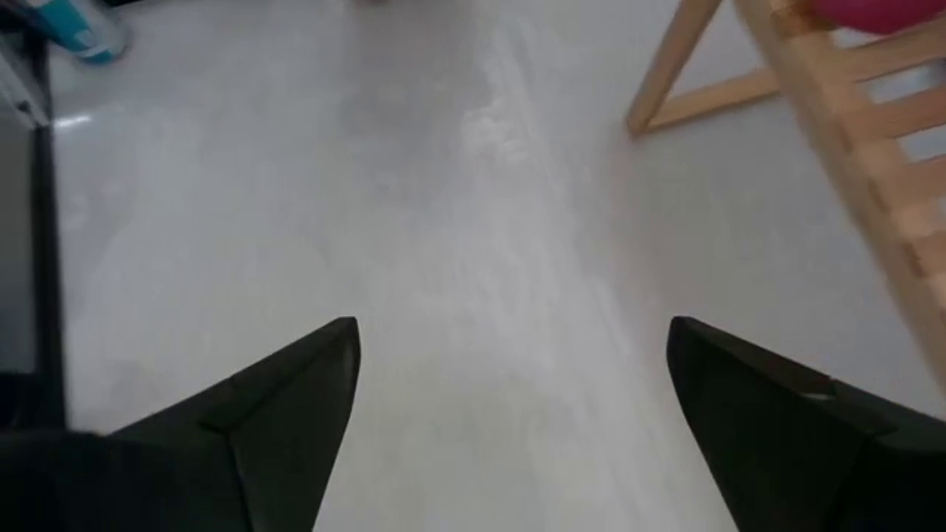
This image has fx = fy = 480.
The left/right gap between the gripper fingers and the shelf leg at 673,74 measures 12cm right.
Along the tool axis, the shelf leg at 673,74 sits beyond the tool tip by 25cm.
